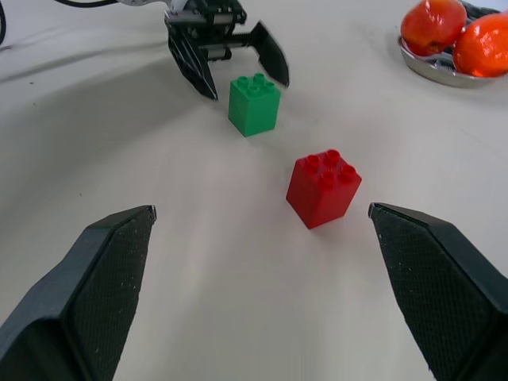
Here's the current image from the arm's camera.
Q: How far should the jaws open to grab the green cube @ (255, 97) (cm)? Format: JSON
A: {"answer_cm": 4.3}
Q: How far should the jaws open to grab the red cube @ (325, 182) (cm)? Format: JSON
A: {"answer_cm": 4.8}
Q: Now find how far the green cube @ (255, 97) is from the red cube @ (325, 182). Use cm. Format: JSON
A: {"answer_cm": 10.2}
